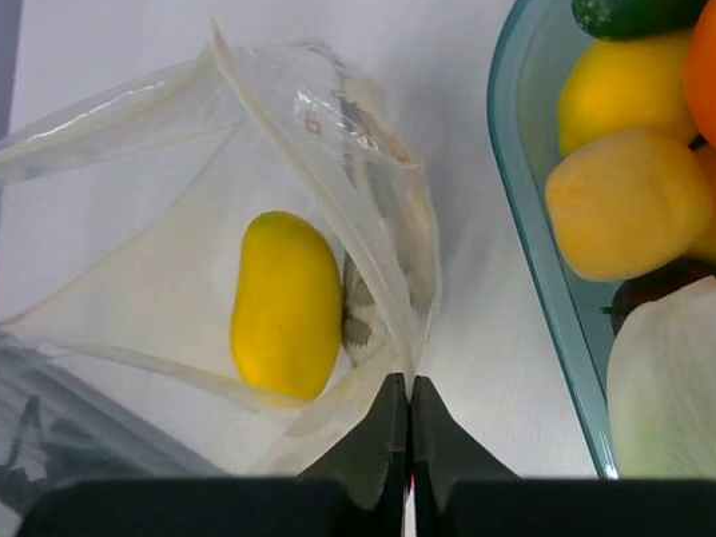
Query: Fill the blank with left or right so the sentence is incorrect for the camera view: 'The gripper is not to the ___ of the cucumber at x=611, y=16.'
Result: Left
Query: Is the cucumber at x=611, y=16 closer to the left or right edge of the photo?
Result: Right
